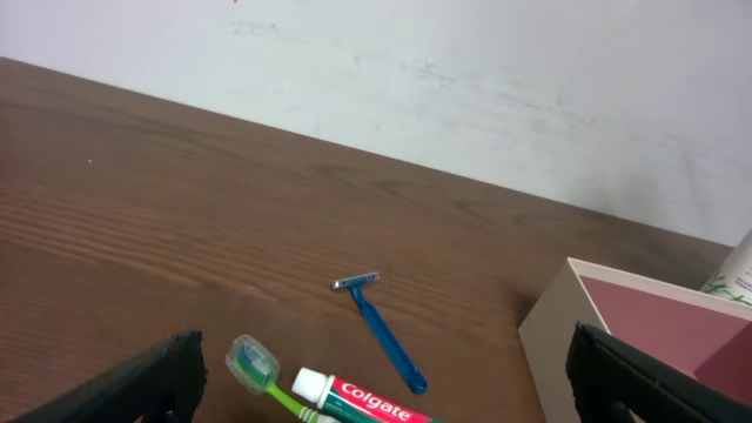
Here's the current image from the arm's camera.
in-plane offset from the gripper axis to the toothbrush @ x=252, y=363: 3.2 in to the left; 4.9 in down
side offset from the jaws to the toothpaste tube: 0.9 in to the left
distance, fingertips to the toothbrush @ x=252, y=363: 7.2 in
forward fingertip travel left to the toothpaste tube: 3.7 in
